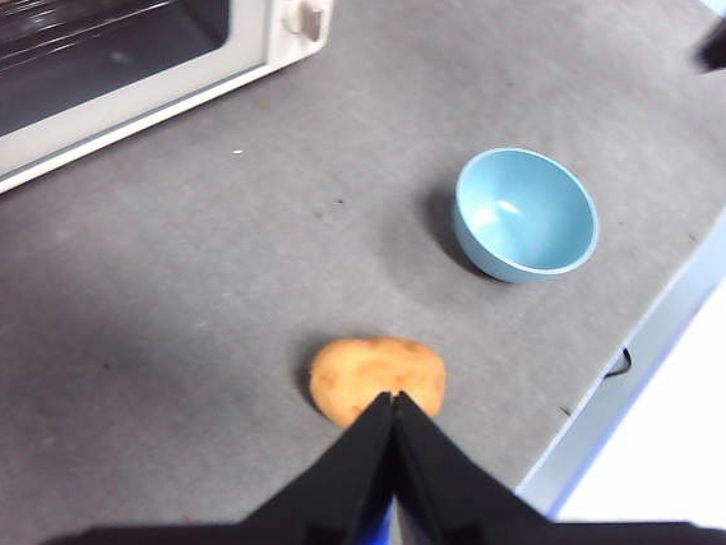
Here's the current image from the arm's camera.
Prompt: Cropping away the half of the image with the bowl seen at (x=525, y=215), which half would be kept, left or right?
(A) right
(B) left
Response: (B)

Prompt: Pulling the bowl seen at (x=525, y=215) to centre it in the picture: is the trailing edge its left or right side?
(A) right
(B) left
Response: (A)

